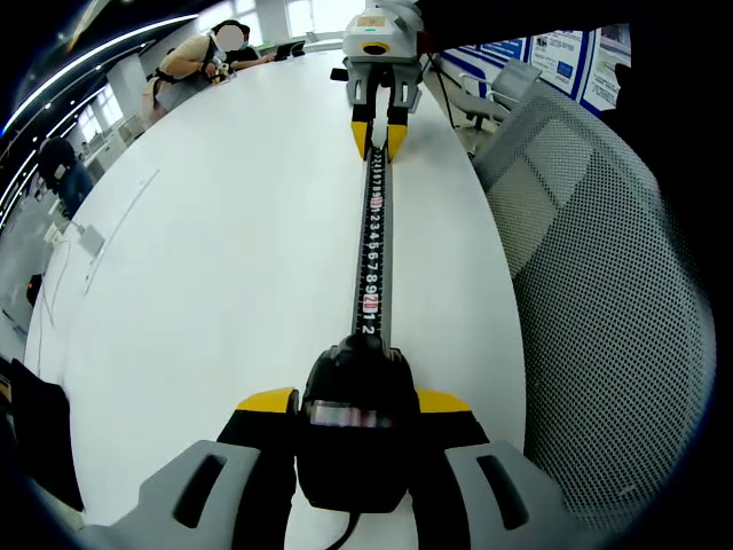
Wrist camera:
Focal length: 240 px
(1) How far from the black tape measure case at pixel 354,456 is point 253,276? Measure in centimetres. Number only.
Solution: 17.7
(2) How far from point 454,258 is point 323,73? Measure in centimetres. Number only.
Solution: 79.6
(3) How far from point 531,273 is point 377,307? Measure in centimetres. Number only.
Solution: 16.4
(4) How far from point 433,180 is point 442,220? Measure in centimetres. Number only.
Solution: 6.5
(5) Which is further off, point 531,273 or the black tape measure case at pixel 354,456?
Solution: point 531,273
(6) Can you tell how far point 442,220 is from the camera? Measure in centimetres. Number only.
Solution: 23.0
